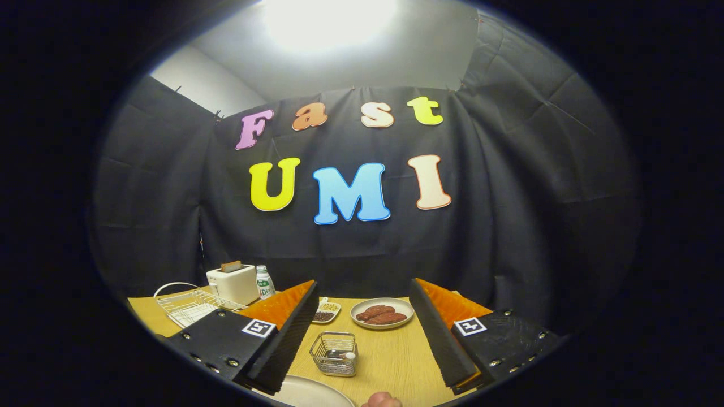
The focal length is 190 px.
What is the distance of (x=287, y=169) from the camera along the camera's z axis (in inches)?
34.08

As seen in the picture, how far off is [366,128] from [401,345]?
1049 millimetres

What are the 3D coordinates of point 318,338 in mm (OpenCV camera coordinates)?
(-119, 360, 337)

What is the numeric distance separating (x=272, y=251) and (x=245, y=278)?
10.78 inches

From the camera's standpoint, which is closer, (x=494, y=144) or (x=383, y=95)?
(x=494, y=144)

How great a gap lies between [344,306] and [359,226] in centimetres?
39.2

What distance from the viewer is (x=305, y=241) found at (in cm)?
79.9

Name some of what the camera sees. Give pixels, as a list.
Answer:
- plate (308, 391)
- basket (334, 354)

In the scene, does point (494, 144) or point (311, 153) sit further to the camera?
point (311, 153)

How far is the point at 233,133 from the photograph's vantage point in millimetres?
929

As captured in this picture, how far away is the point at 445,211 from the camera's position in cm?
78.9

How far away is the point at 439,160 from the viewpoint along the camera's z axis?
83.3 cm

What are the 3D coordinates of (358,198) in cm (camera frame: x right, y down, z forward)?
(-3.8, -6.6, 82.8)

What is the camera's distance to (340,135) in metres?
0.891

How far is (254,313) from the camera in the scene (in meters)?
0.075

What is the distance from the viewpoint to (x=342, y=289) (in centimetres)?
75.6

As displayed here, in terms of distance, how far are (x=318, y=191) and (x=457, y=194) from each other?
0.649 m

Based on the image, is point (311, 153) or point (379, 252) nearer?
point (379, 252)
